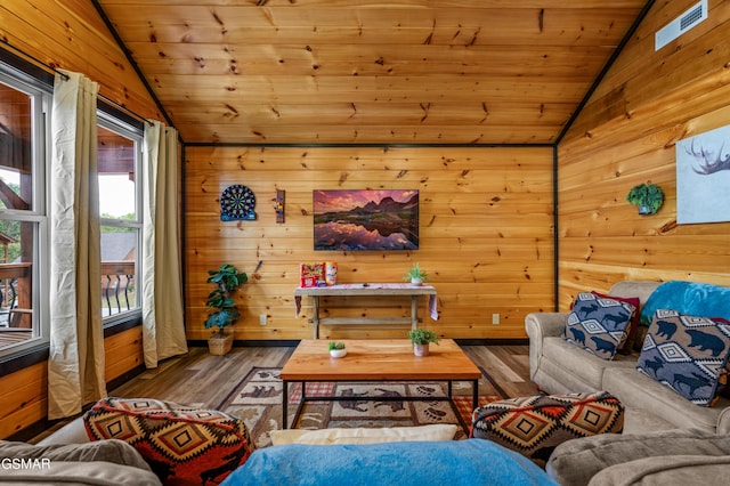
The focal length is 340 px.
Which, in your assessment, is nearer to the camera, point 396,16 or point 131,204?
point 396,16

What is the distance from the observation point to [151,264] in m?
3.38

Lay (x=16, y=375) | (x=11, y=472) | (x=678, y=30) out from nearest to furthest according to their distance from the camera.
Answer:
1. (x=11, y=472)
2. (x=16, y=375)
3. (x=678, y=30)

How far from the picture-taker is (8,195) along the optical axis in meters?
2.20

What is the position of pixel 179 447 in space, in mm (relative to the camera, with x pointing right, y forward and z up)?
(-410, 756, -453)

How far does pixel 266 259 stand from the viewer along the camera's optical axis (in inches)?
162

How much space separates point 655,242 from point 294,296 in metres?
3.30

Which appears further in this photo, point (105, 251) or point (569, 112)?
point (569, 112)

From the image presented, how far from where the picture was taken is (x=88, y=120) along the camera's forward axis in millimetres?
2512

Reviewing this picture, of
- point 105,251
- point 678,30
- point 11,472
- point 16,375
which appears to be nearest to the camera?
point 11,472

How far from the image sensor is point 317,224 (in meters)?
4.06

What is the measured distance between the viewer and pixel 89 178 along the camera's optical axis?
2.57 m

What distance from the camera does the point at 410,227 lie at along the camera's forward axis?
4.07 m

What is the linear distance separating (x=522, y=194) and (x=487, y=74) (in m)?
1.51

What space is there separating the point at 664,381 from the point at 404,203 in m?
2.80

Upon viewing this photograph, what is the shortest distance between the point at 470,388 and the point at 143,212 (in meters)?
3.54

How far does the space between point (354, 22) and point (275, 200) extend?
2.05 m

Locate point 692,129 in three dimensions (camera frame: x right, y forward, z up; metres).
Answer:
(2.29, 2.39, 0.79)

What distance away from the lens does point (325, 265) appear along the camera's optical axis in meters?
4.00

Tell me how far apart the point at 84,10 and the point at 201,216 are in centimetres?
209

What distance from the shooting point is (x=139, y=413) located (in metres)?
0.81

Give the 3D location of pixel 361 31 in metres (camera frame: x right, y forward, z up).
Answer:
(-0.03, 2.95, 1.82)

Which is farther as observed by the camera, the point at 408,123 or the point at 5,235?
the point at 408,123
